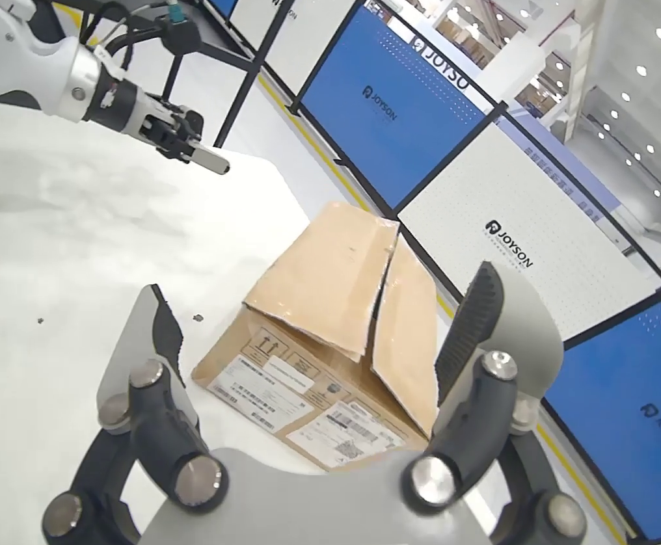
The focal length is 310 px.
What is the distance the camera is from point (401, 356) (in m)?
0.369

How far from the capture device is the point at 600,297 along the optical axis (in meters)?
1.935

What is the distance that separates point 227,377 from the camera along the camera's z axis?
355mm

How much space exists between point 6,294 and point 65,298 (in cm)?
5.3

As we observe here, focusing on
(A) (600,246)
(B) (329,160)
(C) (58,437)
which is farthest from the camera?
(B) (329,160)

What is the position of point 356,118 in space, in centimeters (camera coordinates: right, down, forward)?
(21.9, -132.2, 267.2)

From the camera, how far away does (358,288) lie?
36.0 cm

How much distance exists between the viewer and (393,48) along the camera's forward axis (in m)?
2.328

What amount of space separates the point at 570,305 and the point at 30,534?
2571 mm

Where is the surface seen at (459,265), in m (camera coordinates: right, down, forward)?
(0.993, -0.027, 2.426)

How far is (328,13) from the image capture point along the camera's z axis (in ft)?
8.115

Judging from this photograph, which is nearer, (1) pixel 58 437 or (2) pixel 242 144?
(1) pixel 58 437

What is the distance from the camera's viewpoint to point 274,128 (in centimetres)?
237.0

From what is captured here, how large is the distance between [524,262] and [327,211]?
2.169 meters

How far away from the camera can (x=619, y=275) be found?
185.6 cm

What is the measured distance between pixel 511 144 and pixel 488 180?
280mm

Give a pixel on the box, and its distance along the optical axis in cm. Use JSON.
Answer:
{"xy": [340, 313], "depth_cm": 31.9}
